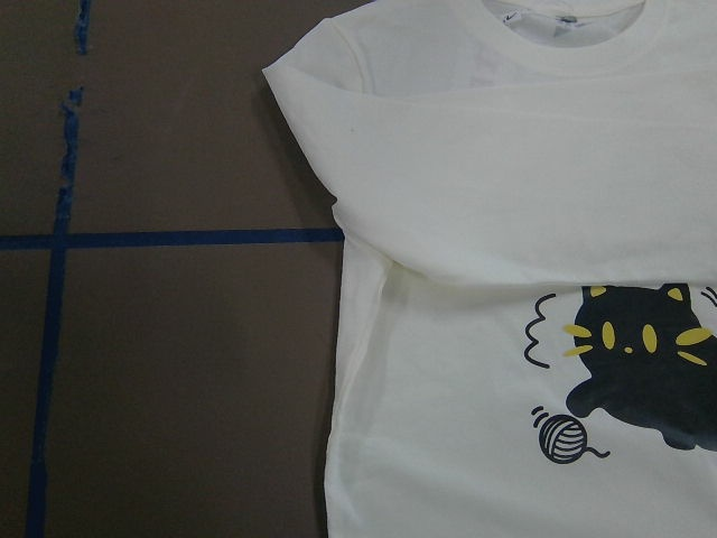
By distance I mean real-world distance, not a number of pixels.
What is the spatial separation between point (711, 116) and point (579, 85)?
11.6 centimetres

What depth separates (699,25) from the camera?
1.490 ft

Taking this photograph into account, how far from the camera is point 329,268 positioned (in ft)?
1.170

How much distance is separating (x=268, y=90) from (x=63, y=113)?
0.473 ft

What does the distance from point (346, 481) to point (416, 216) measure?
0.182 m

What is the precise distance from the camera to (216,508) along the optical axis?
309mm

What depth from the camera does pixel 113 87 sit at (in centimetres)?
37.4

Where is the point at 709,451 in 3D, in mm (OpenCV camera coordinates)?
(236, 120, 348)

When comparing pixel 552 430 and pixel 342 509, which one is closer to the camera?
pixel 342 509

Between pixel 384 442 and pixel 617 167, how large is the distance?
0.896 ft

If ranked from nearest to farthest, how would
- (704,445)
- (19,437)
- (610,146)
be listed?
(19,437), (704,445), (610,146)

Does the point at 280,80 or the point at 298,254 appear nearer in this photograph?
the point at 298,254

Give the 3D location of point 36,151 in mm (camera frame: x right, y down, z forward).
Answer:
(-221, -82, 356)

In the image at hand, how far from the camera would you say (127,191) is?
1.166 feet

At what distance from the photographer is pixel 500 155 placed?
0.394 metres

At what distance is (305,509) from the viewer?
314mm

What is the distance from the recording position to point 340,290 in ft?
1.161

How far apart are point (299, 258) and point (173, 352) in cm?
10.1

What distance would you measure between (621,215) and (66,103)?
410 mm

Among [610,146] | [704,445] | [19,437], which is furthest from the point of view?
[610,146]

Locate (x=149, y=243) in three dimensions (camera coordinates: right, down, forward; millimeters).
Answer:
(-139, -19, 347)

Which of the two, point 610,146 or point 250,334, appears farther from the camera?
point 610,146

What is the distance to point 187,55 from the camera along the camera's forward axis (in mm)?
388
